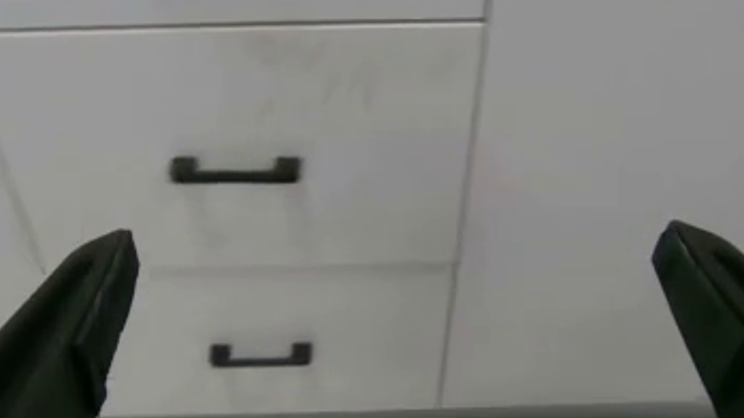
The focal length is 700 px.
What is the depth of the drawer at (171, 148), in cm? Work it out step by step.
Physical size ≈ 37.5 cm
Opposite edges: (2, 151), (467, 143)
Apparent size = √((467 − 2)² + (151 − 143)²) = 465 px
Depth = focal length × physical size / apparent size = 700 × 37.5 / 465 = 56.5 cm
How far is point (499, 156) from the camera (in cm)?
57.2
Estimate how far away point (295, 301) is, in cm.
67.2
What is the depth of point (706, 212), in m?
0.62
